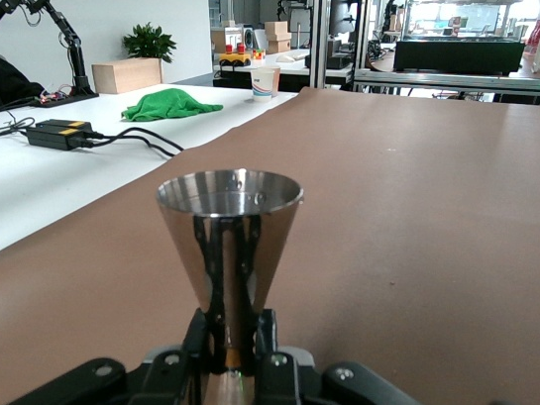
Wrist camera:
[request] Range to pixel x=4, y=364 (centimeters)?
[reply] 25.3 centimeters
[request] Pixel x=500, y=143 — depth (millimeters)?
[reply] 722 millimeters
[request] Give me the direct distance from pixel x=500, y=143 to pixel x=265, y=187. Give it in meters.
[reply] 0.730 meters
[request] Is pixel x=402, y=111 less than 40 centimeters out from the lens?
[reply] no
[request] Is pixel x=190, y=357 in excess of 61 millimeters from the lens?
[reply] yes
